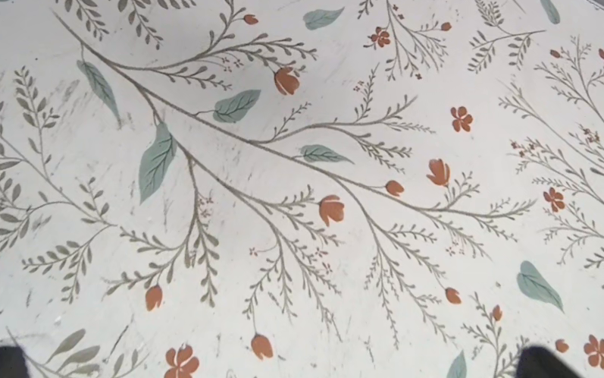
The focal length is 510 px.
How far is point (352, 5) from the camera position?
32.4 cm

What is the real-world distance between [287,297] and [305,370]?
0.032 meters

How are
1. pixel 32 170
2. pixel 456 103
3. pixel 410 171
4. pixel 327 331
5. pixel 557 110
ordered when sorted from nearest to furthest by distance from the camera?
pixel 32 170
pixel 327 331
pixel 410 171
pixel 456 103
pixel 557 110

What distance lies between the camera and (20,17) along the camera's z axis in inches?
10.04

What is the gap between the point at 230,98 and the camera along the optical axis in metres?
0.285

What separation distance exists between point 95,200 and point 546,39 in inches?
12.63

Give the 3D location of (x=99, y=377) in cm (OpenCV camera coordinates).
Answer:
(-9.0, 7.5, 24.0)

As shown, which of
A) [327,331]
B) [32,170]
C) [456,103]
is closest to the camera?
[32,170]

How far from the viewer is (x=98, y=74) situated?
26.3 cm

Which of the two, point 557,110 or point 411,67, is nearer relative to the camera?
point 411,67

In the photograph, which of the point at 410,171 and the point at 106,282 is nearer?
the point at 106,282

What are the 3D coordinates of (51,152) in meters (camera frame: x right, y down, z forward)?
(-0.126, -0.018, 0.249)

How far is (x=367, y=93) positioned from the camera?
12.37 inches

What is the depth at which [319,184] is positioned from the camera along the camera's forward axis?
292 millimetres

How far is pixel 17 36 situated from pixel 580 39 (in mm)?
381

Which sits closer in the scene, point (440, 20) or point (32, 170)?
point (32, 170)

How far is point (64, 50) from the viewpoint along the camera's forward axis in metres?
0.260

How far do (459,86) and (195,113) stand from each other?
0.571 feet

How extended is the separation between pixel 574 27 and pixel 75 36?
1.153 feet

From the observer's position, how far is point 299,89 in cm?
30.0

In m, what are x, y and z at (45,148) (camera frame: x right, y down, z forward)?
(-0.128, -0.020, 0.248)

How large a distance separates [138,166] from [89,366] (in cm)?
8.7

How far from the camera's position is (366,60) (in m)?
0.319
